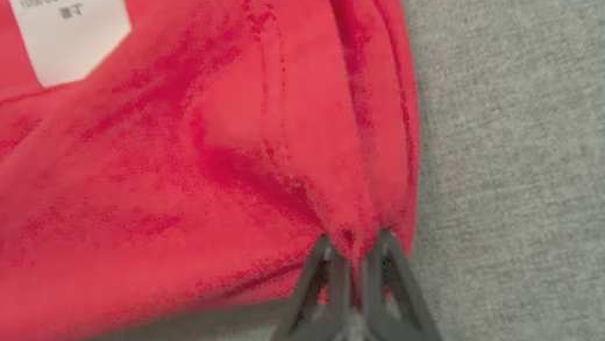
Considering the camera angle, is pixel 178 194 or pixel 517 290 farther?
pixel 178 194

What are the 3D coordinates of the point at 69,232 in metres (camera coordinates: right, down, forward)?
(-0.055, 0.015, 0.140)

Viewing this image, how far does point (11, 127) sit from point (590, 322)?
0.150 metres

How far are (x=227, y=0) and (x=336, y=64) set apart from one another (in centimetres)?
3.3

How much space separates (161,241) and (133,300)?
0.048 ft

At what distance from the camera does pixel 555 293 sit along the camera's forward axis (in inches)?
4.08

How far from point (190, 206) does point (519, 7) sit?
88 millimetres

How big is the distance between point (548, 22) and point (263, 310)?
0.089 metres

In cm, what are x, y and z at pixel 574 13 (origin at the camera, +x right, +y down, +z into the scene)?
(6.0, -3.4, 12.4)

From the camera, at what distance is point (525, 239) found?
109 millimetres

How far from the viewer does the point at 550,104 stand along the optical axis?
0.117 m

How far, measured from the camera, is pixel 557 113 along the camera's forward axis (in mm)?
116

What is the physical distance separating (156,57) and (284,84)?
0.034m

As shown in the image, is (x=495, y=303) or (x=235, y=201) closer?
(x=495, y=303)

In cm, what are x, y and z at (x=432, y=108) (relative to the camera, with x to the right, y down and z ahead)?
(2.9, -1.4, 12.7)

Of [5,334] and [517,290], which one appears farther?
[5,334]

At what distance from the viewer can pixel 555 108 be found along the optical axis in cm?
11.6

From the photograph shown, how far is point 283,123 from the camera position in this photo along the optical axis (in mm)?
123

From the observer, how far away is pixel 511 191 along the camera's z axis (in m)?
0.113

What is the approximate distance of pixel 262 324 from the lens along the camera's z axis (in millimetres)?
122

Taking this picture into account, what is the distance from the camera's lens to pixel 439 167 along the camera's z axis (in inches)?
4.76
